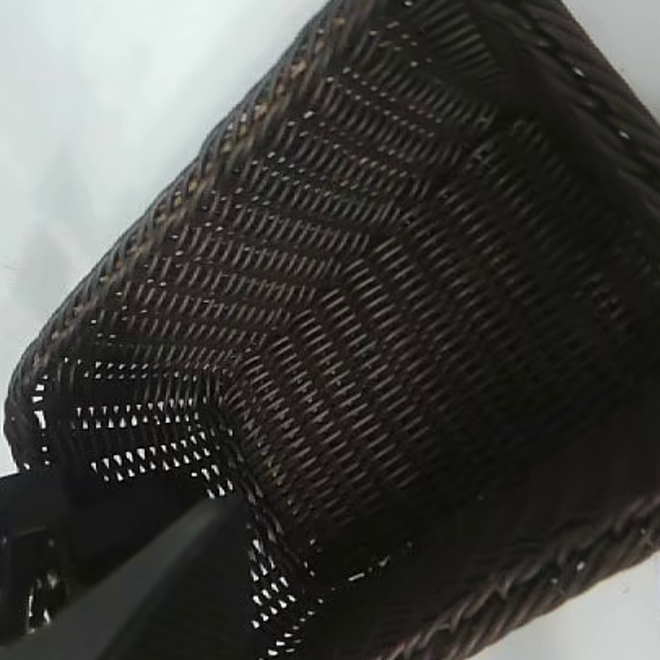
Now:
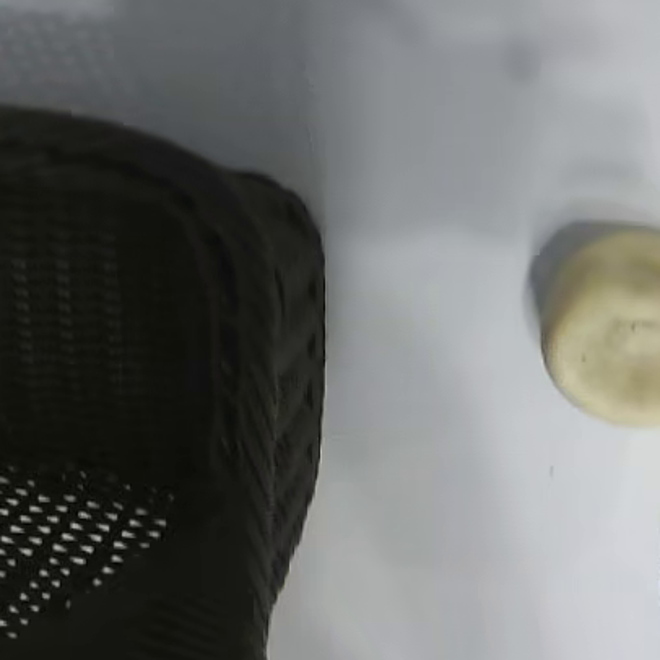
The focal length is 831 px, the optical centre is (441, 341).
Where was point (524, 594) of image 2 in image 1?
out of view
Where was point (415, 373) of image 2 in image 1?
out of view
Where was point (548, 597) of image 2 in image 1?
out of view
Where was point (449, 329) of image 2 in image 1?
out of view
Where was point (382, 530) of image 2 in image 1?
out of view
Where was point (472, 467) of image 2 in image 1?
out of view
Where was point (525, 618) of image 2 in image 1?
out of view
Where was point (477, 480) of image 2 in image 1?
out of view
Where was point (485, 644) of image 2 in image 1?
out of view
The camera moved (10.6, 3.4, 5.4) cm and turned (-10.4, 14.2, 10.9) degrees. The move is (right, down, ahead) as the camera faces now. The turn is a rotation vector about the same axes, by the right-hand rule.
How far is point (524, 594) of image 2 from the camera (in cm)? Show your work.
Match in image 1: out of view, so can't triangulate
Depth by eye ≈ 29.2 cm
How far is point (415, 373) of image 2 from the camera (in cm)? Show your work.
Match in image 1: out of view, so can't triangulate
Depth by eye ≈ 27.9 cm
